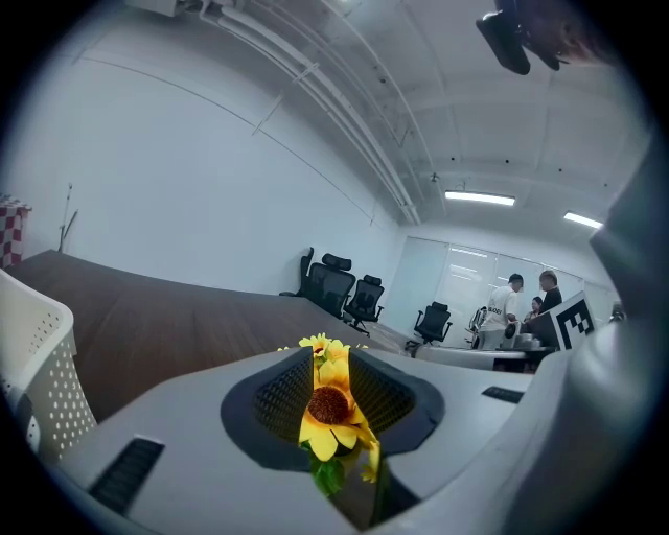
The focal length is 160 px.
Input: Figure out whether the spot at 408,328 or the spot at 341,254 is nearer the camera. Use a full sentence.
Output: Out of the spot at 341,254 and the spot at 408,328, closest to the camera is the spot at 341,254.
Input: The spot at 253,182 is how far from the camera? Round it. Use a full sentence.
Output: Measured from the camera, the spot at 253,182 is 140 cm away.
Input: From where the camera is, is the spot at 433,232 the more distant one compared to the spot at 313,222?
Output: yes
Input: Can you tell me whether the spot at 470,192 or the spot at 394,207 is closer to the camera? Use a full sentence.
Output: Looking at the spot at 470,192 and the spot at 394,207, what sits nearer the lens is the spot at 470,192.
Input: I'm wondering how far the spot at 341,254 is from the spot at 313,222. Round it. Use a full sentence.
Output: The estimated distance from the spot at 341,254 to the spot at 313,222 is 77 cm.
